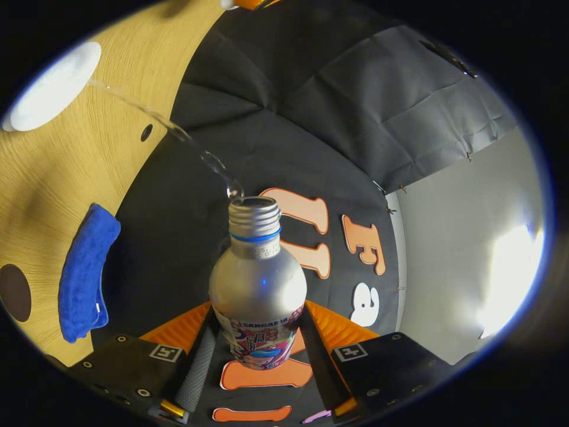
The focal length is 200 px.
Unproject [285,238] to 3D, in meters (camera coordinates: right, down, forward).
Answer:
(0.005, 0.082, 0.558)

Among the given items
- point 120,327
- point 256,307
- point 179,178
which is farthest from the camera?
point 179,178

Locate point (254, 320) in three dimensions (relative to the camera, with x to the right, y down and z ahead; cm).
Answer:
(-1.4, 6.4, 8.5)

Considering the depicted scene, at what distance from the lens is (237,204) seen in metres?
0.09

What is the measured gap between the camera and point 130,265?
0.31 meters

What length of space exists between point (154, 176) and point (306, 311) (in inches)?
20.89

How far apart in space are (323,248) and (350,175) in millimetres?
564

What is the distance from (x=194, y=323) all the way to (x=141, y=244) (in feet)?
1.25

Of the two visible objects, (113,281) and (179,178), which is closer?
(113,281)

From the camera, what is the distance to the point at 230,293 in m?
0.09

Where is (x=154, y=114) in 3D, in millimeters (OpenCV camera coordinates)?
(-340, -315, 363)

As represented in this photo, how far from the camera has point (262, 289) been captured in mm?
87

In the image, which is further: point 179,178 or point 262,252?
point 179,178

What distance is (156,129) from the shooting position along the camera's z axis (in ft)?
1.41

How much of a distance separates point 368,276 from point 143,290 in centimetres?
82.5

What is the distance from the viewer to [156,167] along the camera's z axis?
0.45m

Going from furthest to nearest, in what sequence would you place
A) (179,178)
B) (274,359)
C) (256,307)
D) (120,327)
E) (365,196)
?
(365,196) > (179,178) > (120,327) > (274,359) > (256,307)

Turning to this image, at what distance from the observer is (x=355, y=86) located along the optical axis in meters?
0.57

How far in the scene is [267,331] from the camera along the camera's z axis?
91 mm

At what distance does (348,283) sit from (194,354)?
2.235ft

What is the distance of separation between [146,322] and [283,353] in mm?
371

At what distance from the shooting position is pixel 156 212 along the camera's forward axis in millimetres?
398

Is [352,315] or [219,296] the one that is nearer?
[219,296]
